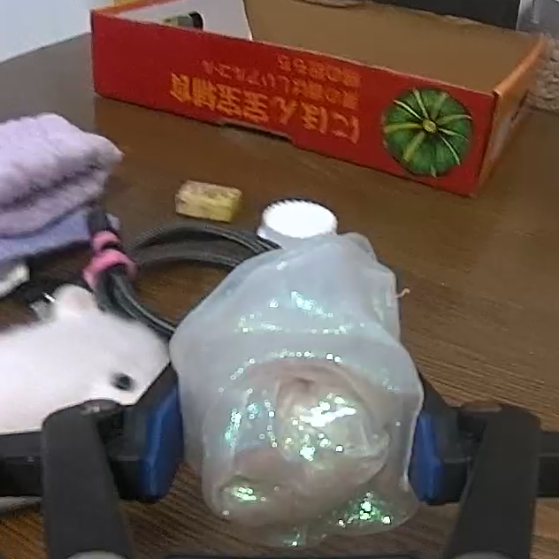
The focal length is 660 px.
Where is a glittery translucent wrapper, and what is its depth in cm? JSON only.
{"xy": [301, 388], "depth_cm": 10.8}
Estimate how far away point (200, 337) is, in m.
0.120
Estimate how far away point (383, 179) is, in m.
0.420
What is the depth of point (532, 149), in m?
0.491
